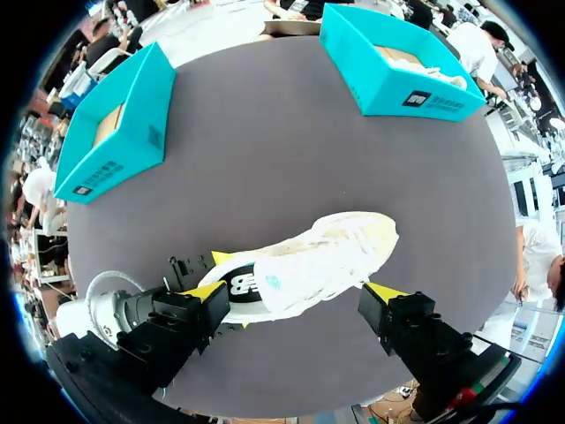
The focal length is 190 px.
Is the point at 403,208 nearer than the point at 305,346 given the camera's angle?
No

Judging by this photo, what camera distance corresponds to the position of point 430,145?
317mm

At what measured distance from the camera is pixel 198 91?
0.308 meters

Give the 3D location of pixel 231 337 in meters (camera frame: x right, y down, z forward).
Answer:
(-0.114, 0.216, 0.268)

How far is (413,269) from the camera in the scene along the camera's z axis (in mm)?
289

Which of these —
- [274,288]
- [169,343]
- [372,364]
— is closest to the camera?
[169,343]

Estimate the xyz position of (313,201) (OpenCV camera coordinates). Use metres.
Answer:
(0.029, -0.025, 0.294)

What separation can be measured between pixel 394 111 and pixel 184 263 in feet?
1.507

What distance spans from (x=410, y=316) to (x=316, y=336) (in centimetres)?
26.7

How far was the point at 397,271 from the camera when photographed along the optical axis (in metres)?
0.288

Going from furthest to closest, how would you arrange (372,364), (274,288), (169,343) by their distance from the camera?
(372,364) → (274,288) → (169,343)

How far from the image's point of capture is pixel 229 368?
10.26 inches

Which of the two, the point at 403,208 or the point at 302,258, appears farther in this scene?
the point at 403,208

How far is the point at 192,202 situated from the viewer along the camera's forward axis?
0.942ft

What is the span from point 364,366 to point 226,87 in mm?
651

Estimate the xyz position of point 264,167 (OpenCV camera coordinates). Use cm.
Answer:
(-5.1, -8.3, 29.7)

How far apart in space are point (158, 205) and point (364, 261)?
0.359 metres

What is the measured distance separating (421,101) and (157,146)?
0.529m

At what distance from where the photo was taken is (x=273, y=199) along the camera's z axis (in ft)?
0.959

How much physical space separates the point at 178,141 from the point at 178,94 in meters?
0.149

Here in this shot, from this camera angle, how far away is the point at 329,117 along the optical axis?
12.23 inches

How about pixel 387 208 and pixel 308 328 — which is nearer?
pixel 308 328

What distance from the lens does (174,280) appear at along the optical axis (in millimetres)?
196
